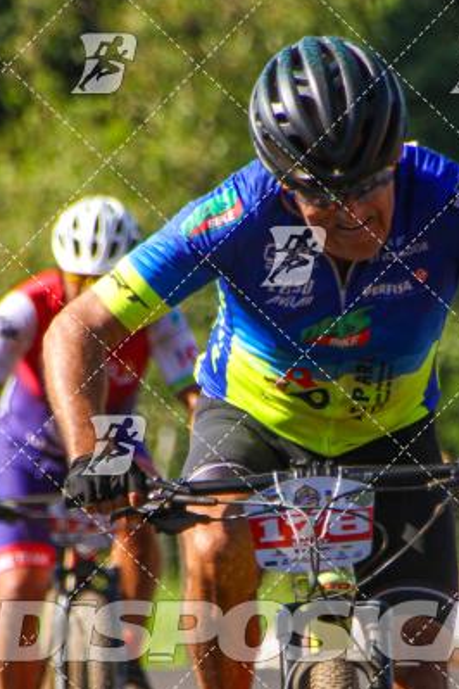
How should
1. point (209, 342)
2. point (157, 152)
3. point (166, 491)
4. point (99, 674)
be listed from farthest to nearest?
point (157, 152) > point (99, 674) > point (209, 342) > point (166, 491)

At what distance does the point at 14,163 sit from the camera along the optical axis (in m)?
58.6

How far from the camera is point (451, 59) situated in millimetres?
56473

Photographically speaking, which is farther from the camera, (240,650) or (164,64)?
(164,64)

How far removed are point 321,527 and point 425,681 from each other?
667 mm

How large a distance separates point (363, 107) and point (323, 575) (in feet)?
3.06

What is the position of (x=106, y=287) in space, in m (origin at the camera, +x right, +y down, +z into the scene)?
(-0.26, -0.12, 10.54)

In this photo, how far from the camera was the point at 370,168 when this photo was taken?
386 inches

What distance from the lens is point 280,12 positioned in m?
49.9

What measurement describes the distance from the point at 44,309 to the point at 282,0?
111ft

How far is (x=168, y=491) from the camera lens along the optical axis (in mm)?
9732

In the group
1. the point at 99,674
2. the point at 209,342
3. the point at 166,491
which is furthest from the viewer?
the point at 99,674

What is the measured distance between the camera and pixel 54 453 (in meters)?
16.7

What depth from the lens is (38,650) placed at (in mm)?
16110

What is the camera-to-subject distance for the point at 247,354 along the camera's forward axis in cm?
1116

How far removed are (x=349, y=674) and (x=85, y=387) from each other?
1.34 meters

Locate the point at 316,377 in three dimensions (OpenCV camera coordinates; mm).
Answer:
(195, 73, 10978)

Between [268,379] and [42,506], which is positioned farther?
[42,506]

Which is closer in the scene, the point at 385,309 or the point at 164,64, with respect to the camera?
the point at 385,309

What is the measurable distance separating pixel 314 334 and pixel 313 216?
2.30 feet

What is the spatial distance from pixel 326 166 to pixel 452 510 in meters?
1.19

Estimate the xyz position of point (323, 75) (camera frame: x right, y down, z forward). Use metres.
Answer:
(0.19, -0.54, 9.92)

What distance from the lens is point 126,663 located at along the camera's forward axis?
55.5 feet
